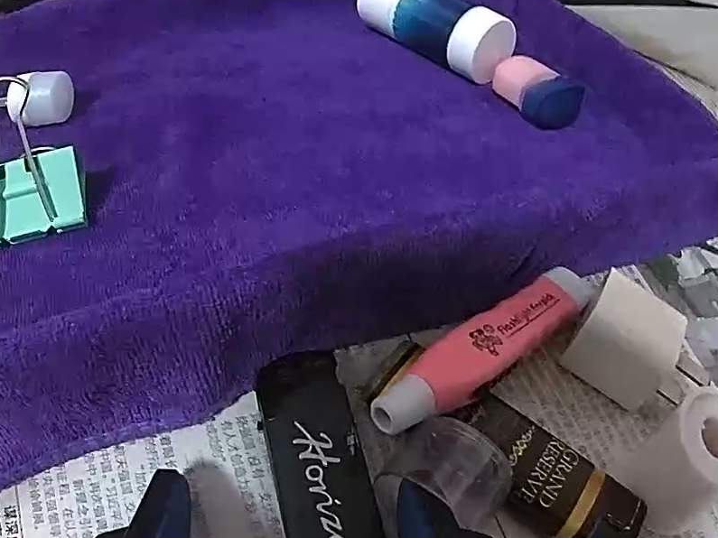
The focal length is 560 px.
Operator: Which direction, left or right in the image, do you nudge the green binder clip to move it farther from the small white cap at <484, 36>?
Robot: left
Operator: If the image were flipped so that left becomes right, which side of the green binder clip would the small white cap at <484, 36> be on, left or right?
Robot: left
